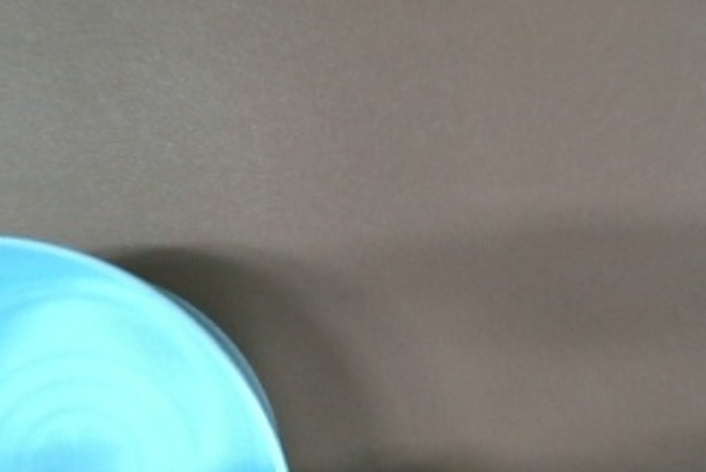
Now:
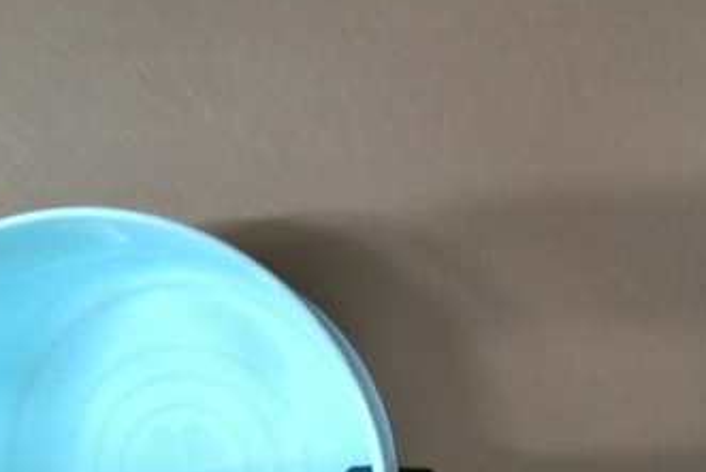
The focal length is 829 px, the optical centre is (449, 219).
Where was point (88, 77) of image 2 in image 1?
[2, 106]
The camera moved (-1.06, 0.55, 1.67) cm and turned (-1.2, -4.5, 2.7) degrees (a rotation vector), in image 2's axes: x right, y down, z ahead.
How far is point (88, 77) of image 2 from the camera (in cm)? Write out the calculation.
In image 1: (2, 106)
Lens distortion: small
Corrected for the turn = (2, 106) rotated by (1.2, 4.5, -2.7) degrees = (77, 112)
Shift in y = 112 - 77 = 35 px
Pixels from centre = 112 - 219 = -107 px
Depth = (focal length * move down - pixels from centre * move ahead) / shift = (829 * 0.55 - (-107) * 1.67) / 35 = (455.95 - (-178.69)) / 35 = 634.64 / 35 = 18.1 cm
